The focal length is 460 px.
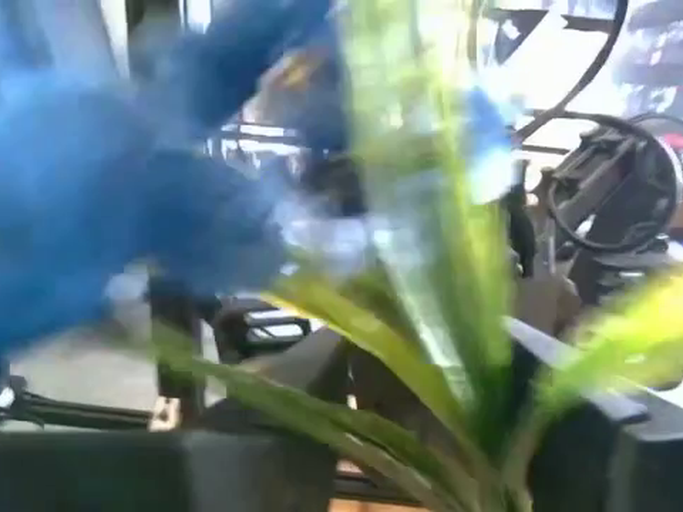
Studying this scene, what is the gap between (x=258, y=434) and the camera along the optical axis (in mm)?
57

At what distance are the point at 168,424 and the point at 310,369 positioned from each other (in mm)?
442

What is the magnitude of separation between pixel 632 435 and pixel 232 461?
47 mm

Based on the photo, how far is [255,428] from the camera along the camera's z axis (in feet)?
0.193

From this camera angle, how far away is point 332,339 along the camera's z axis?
0.301ft

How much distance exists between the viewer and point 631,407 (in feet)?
0.198

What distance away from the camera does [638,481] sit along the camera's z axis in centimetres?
5.1

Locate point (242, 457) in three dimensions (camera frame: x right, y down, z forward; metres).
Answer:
(-0.010, 0.020, 0.046)

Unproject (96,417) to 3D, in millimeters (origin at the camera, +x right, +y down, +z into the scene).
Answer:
(-284, 188, 563)

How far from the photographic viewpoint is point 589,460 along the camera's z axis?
0.062 m

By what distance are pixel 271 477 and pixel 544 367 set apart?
4.8 cm

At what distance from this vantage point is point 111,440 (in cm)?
3.7

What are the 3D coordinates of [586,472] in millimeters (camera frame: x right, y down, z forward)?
(35, 31, 63)

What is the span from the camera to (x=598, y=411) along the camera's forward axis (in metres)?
0.060

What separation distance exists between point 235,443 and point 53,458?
15 millimetres

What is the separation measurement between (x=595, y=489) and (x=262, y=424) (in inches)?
1.83

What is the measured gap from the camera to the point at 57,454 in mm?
37
